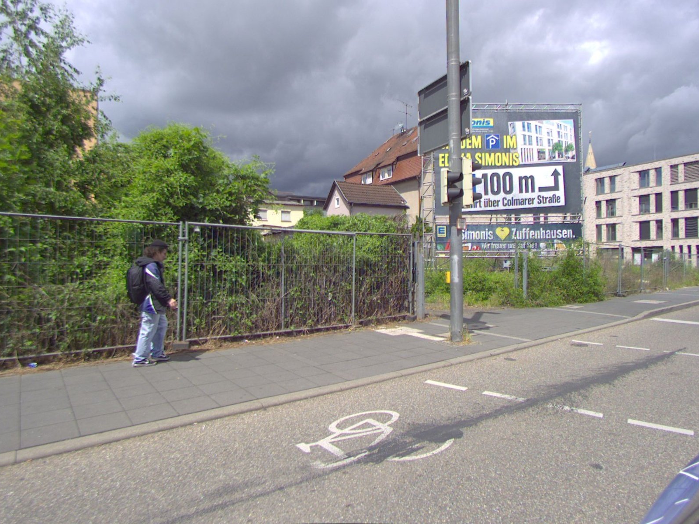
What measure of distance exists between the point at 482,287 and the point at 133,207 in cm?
1121

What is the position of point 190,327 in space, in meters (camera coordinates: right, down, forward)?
(-2.55, 1.01, 6.93)

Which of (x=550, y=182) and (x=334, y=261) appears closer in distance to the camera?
(x=334, y=261)

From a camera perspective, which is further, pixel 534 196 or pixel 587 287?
pixel 534 196

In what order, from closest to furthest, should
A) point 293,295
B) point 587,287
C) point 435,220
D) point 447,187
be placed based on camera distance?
point 447,187 < point 293,295 < point 587,287 < point 435,220

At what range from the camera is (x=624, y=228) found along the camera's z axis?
60.5 meters

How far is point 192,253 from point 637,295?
53.5ft

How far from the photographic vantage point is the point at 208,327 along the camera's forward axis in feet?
23.9

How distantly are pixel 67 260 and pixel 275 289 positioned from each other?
147 inches

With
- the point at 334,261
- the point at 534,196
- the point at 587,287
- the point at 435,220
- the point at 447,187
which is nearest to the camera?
the point at 447,187

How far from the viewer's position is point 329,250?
8814mm

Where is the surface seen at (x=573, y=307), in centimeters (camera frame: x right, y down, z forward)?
(643, 126, 1253)

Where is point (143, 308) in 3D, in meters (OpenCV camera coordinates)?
(-2.78, 0.60, 5.81)

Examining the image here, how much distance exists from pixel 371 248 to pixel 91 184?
225 inches

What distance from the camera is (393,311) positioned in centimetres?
993

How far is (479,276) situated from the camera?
584 inches

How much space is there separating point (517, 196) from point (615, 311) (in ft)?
21.9

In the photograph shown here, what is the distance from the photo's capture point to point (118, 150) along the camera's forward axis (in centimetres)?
961

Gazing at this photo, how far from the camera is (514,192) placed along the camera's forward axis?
17.3 metres

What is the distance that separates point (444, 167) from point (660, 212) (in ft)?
206

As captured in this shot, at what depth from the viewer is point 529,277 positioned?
13.6 meters

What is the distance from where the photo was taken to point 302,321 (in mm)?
8344

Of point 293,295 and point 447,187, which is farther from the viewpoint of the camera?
point 293,295
